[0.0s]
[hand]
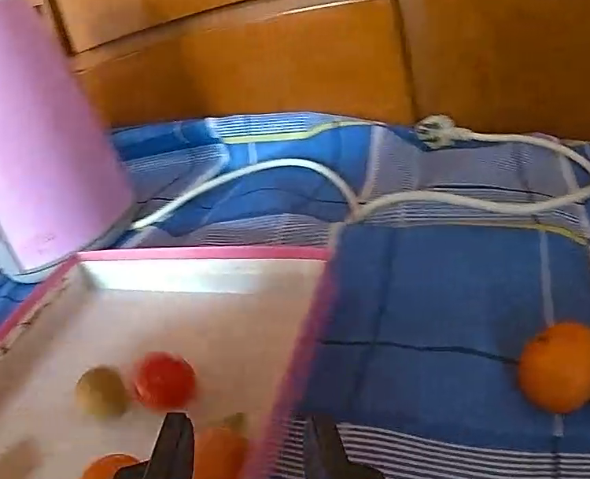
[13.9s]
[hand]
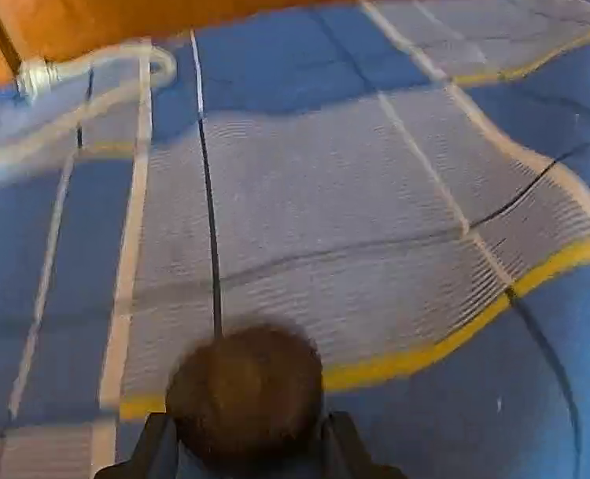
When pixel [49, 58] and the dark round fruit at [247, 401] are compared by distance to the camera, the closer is the dark round fruit at [247, 401].
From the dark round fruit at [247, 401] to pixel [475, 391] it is 6 cm.
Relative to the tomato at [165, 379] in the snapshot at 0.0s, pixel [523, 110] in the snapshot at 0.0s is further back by 20 cm.
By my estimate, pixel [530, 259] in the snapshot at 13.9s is 15 cm from the camera.
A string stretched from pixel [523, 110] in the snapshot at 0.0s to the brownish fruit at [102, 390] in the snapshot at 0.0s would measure 41 cm.
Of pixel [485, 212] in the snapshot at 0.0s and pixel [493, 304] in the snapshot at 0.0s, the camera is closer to pixel [493, 304] in the snapshot at 0.0s.
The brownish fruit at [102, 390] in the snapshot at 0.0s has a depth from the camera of 21 cm.
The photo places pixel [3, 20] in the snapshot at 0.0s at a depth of 29 cm.
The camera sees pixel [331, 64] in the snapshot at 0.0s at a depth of 44 cm.
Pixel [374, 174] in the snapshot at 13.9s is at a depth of 20 cm.
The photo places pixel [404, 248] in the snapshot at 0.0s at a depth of 28 cm.
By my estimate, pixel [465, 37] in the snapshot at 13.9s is 29 cm from the camera.
